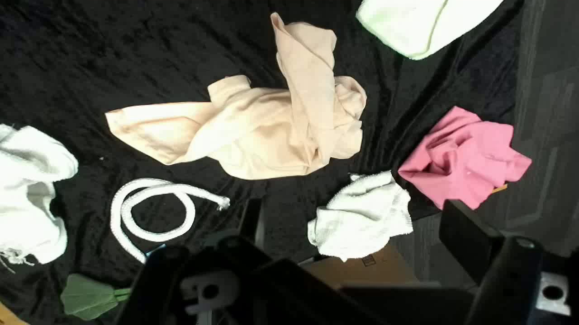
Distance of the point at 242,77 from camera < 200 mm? Nope
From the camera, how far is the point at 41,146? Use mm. 434 mm
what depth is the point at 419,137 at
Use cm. 55.8 cm
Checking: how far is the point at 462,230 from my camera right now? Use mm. 140 mm
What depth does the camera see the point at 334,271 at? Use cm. 109.9 cm
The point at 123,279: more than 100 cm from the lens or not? Nope
